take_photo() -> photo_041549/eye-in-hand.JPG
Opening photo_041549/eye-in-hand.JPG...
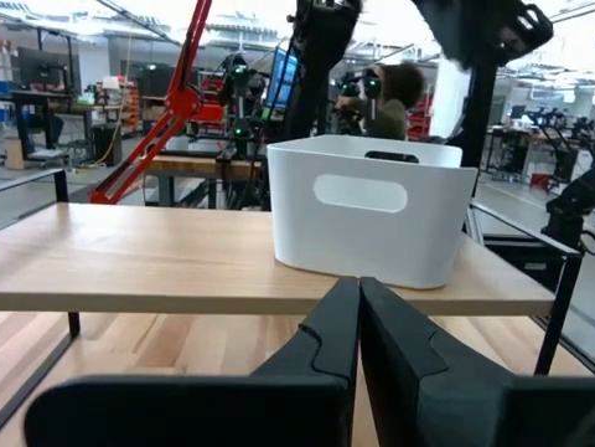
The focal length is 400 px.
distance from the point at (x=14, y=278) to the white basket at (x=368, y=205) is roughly twenty-three centimetres
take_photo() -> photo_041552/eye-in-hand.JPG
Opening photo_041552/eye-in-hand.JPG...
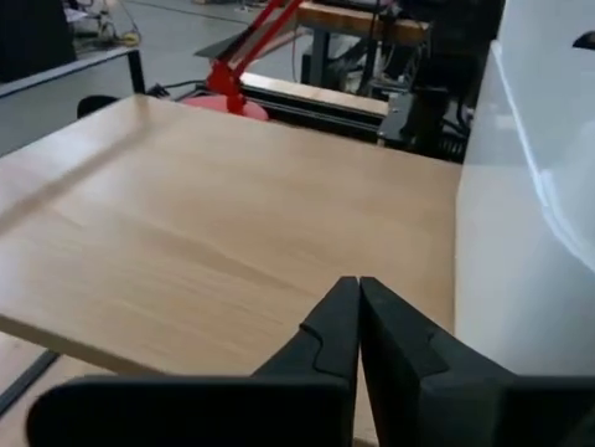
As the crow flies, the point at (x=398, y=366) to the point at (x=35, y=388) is thirty centimetres.
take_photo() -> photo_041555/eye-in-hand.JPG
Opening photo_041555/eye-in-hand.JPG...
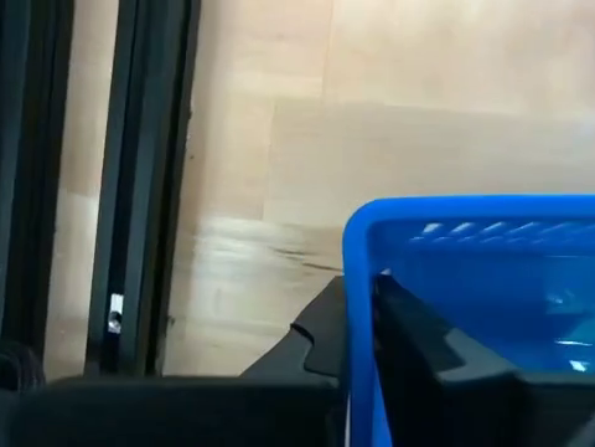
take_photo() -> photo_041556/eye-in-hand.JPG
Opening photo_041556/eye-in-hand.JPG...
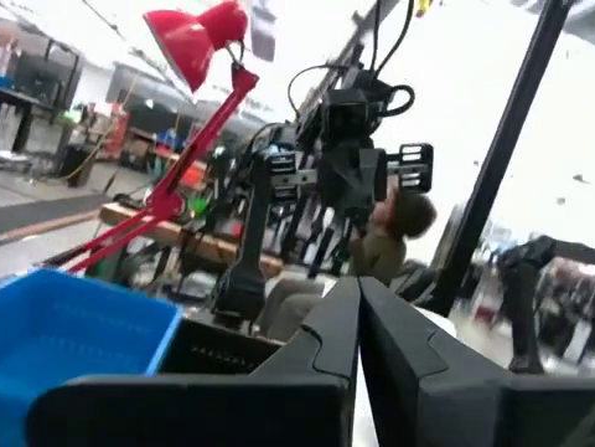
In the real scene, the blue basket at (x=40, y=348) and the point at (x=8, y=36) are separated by five hundred seventy-seven centimetres, point to point.
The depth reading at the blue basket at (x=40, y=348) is thirty centimetres.
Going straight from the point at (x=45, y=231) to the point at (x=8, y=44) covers two hundred sixty-three centimetres.
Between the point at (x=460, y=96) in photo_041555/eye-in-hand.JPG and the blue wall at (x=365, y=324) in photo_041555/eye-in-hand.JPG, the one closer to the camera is the blue wall at (x=365, y=324) in photo_041555/eye-in-hand.JPG.
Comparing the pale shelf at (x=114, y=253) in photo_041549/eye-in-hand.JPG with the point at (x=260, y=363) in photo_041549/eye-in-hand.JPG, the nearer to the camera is the pale shelf at (x=114, y=253) in photo_041549/eye-in-hand.JPG.
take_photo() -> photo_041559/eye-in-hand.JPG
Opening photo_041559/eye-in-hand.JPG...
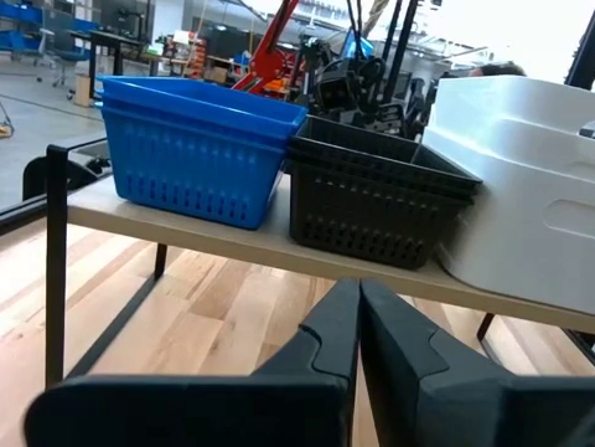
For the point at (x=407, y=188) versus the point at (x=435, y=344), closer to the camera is the point at (x=435, y=344).
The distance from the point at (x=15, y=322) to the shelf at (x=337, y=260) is twenty-nine centimetres.
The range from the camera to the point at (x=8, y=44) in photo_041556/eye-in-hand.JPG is four hundred seventy-two centimetres.
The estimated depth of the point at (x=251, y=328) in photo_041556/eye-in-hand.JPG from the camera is seventy-two centimetres.
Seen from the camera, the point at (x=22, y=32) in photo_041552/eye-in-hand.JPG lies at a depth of two hundred eighty-six centimetres.
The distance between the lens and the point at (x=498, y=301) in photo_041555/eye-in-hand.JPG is thirteen centimetres.
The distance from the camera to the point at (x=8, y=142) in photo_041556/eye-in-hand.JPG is four hundred ninety centimetres.
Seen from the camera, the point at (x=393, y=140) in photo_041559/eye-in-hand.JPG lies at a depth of thirty-six centimetres.
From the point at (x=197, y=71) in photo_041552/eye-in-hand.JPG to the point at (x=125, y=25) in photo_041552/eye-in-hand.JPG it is one hundred thirty-three centimetres.
